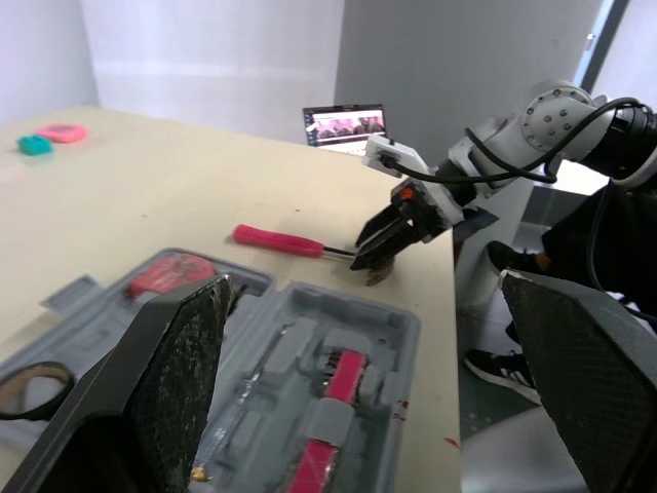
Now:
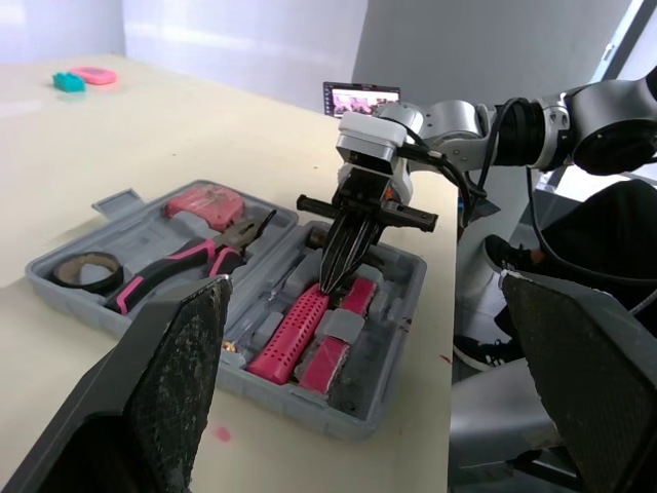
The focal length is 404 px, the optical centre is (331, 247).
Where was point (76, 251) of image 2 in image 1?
[21, 364]
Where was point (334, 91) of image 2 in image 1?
[315, 116]
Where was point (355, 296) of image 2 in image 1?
[342, 377]
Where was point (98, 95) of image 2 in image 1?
[65, 154]
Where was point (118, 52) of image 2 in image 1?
[91, 102]
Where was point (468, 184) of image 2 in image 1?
moved
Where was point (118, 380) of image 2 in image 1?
on the gripper
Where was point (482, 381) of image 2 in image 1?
[499, 432]
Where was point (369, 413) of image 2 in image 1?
out of view
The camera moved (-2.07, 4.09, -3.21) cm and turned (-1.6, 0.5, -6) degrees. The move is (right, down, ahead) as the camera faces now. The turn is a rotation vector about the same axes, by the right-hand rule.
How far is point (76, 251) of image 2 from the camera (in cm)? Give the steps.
Match in image 1: (21, 364)
Lens distortion: too large to triangulate
Depth ≈ 26.7 cm
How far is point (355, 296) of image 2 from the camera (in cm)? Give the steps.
Match in image 1: (342, 377)
Lens distortion: small
With the camera's turn undone = (342, 377) rotated by (1.6, -0.5, 6) degrees = (325, 365)
Parallax in y = 365 − 296 = 69 px
Pixels from centre = 365 − 247 = 118 px
Depth = (focal length × move down − pixels from centre × move ahead) ÷ parallax = (404 × 4.09 − 118 × (-3.21)) ÷ 69 = (1652.36 − (-378.78)) ÷ 69 = 2031.14 ÷ 69 = 29.4 cm
